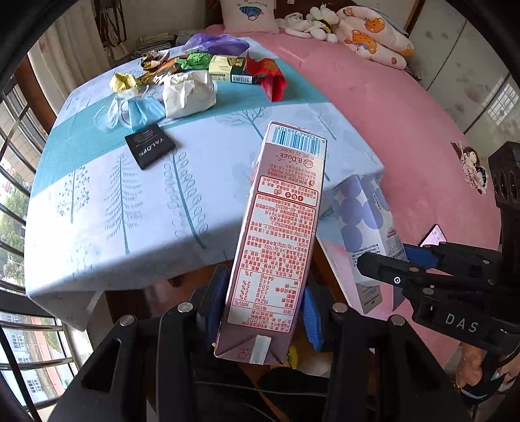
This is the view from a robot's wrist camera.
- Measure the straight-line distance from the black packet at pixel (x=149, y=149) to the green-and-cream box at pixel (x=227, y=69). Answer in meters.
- Best guess: 0.22 m.
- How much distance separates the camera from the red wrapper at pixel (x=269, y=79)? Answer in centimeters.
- Around 30 cm.
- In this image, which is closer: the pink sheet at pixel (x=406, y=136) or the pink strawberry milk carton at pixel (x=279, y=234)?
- The nearer one is the pink strawberry milk carton.
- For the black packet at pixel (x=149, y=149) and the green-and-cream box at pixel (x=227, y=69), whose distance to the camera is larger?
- Farther: the green-and-cream box
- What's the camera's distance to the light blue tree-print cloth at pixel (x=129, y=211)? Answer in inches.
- Its depth is about 8 in.
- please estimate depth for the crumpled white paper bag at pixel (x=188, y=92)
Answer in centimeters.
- Maybe 24 cm.
